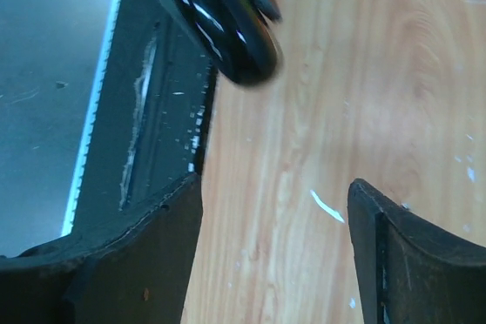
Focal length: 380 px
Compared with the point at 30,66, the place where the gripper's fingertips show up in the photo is lower.
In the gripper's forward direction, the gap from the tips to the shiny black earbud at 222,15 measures 32 mm.
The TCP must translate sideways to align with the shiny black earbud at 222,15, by 17 mm to the left.
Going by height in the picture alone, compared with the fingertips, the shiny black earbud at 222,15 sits higher.
